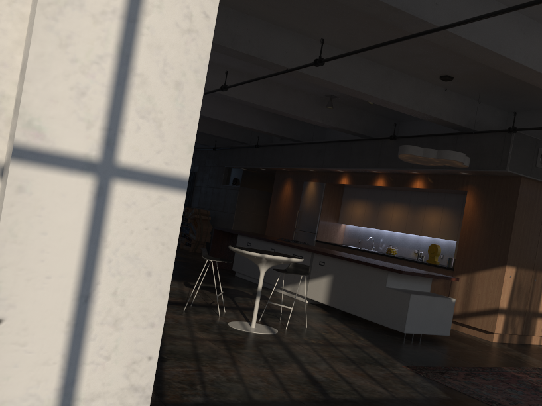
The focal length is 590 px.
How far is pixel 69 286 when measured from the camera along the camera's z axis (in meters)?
1.37

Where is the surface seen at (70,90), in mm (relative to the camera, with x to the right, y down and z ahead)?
(-447, -251, 1348)

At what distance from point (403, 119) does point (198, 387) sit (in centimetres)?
944

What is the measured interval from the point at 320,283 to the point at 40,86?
8892 millimetres

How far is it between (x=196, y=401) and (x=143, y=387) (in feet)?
9.25

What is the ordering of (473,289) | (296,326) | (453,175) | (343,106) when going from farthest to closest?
(343,106), (453,175), (473,289), (296,326)

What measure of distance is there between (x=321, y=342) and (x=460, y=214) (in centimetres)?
521

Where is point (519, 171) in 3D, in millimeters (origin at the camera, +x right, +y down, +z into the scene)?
(3889, -490, 9064)

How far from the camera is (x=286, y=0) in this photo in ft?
23.4

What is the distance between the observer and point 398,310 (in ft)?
26.8

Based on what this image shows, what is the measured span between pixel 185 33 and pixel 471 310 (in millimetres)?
9207

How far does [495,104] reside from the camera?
397 inches

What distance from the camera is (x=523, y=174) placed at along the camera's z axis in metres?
9.11

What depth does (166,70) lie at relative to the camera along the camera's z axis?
57.1 inches

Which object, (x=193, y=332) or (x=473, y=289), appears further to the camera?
(x=473, y=289)

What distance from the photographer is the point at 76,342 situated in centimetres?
138

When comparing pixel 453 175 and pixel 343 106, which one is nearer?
pixel 453 175

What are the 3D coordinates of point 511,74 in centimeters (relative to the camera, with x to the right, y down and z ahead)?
(276, -148, 670)

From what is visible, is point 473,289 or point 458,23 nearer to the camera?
point 458,23

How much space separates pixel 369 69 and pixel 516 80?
2150 millimetres

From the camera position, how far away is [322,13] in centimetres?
732

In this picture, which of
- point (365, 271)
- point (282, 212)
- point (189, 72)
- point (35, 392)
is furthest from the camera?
point (282, 212)

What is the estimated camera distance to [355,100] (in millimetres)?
11675
